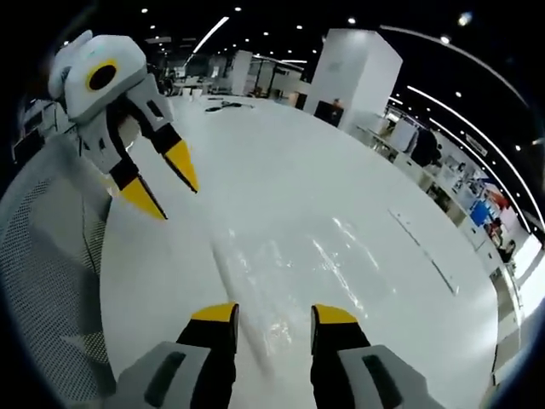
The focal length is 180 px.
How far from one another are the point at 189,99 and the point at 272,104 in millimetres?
685

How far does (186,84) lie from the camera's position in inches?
122.67

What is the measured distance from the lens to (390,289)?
0.718 ft

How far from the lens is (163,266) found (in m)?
0.170

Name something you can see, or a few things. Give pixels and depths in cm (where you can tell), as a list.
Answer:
- clear plastic zip bag (289, 273)
- glossy white table (281, 170): 39.1 cm

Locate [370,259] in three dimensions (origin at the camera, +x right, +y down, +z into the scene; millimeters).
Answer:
(160, 67, 257)

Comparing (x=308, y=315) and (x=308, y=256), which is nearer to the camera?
(x=308, y=315)

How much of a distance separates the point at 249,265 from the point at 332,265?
113mm

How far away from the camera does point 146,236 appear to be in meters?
0.189

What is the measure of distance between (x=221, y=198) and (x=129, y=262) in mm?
169

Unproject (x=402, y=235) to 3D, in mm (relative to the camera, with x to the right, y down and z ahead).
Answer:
(297, 39, 334)

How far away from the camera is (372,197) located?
42.4 cm

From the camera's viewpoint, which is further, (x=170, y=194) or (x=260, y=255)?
(x=170, y=194)

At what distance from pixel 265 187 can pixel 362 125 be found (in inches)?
110.99

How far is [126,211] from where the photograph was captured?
0.204m

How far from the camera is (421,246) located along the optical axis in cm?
32.6

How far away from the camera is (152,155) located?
32.8 centimetres

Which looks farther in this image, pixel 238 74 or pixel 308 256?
pixel 238 74
